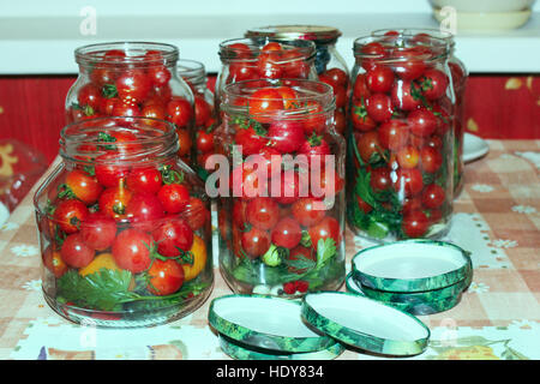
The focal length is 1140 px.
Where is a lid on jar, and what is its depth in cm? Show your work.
Position in the image: (265, 323)
Endpoints: (210, 307), (334, 343)
Apparent size = sqrt((334 - 210)**2 + (343 - 307)**2) = 129 px
True size ~ 8.9 cm
Distance = focal length * true size / apparent size = 1140 * 8.9 / 129 = 78.7 cm
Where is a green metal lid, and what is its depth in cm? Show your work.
Position in the image: (365, 323)
Endpoints: (303, 304), (426, 342)
Apparent size = sqrt((426 - 303)**2 + (342 - 304)**2) = 129 px
True size ~ 8.8 cm
Distance = focal length * true size / apparent size = 1140 * 8.8 / 129 = 77.8 cm
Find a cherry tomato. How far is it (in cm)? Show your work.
Position in the image: (132, 250)
Endpoints: (130, 228), (136, 273)
Apparent size = sqrt((136 - 130)**2 + (273 - 228)**2) = 45 px
True size ~ 3.1 cm
Distance = focal length * true size / apparent size = 1140 * 3.1 / 45 = 78.5 cm
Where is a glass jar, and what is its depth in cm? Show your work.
Position in the image: (281, 187)
Endpoints: (276, 82), (286, 295)
Apparent size = sqrt((286 - 276)**2 + (295 - 82)**2) = 213 px
True size ~ 15.5 cm
Distance = focal length * true size / apparent size = 1140 * 15.5 / 213 = 83.0 cm
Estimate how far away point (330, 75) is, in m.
0.981
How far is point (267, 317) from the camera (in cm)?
79.5
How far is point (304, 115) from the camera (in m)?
0.815
